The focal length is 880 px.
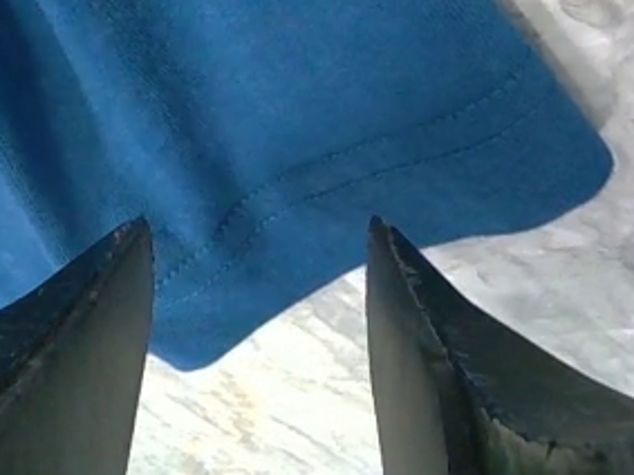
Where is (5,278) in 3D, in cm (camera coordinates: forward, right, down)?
(22.8, -8.1, 1.1)

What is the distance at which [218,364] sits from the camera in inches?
9.50

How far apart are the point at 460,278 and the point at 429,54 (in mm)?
59

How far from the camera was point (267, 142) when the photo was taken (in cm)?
16.8

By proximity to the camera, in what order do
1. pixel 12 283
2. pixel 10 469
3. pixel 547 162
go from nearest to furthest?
pixel 10 469 → pixel 547 162 → pixel 12 283

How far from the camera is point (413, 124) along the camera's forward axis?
15.6 centimetres

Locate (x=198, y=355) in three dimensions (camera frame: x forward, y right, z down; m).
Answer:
(0.214, -0.029, 0.028)

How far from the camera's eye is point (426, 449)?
85 mm

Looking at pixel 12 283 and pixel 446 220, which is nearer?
pixel 446 220

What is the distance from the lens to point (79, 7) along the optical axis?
152mm

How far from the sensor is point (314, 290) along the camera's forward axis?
0.19 metres

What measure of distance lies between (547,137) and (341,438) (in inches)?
5.05

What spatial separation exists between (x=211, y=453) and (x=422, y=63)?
6.85 inches

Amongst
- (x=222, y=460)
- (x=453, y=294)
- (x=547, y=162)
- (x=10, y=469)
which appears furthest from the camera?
(x=222, y=460)

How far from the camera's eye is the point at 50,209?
0.597ft

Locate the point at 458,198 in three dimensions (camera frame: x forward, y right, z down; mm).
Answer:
(164, 26, -7)

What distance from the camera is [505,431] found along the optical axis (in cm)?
6.5

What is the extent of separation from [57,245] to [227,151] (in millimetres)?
45

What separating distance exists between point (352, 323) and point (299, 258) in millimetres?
32

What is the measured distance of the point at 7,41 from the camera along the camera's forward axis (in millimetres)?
162

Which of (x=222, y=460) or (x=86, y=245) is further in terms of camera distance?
(x=222, y=460)

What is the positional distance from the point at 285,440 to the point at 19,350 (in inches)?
7.06

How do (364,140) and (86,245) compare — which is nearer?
(364,140)
